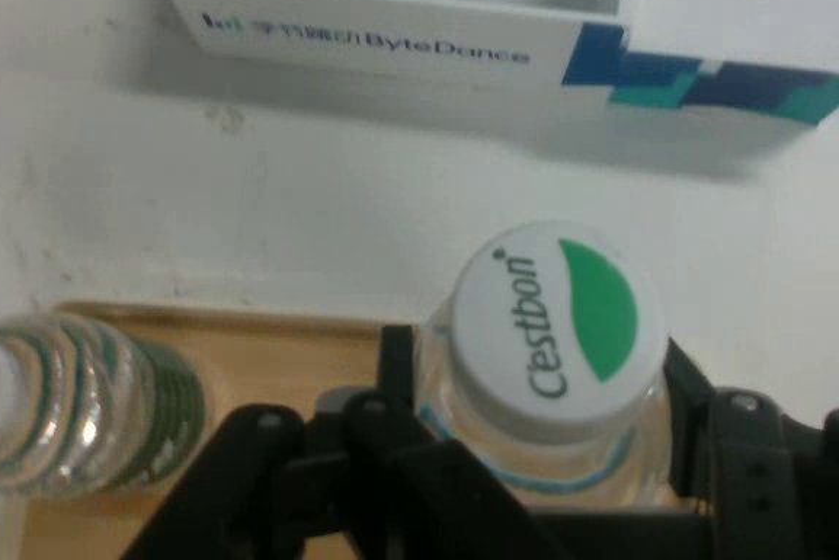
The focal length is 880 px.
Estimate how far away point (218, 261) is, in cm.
42.2
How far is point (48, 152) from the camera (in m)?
0.442
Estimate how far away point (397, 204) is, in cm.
42.3
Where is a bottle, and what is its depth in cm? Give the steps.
Location: (45, 406)
Opposite edges: (57, 314), (57, 496)
Size in pixels = 496 − 314 = 182 px
True size ≈ 5.5 cm
Depth = focal length × true size ÷ size in pixels = 880 × 5.5 ÷ 182 = 26.6 cm
